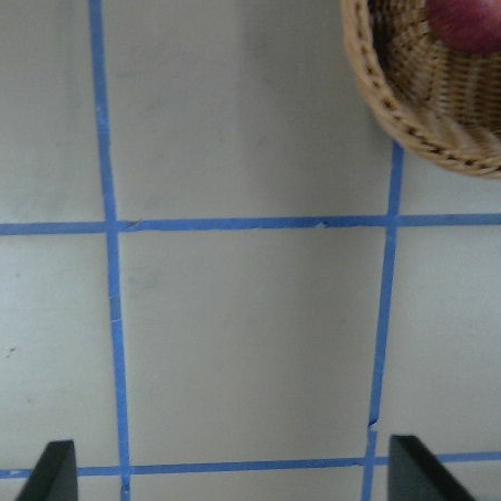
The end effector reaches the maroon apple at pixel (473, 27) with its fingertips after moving 19.3 centimetres right, 21.1 centimetres up and 22.8 centimetres forward.
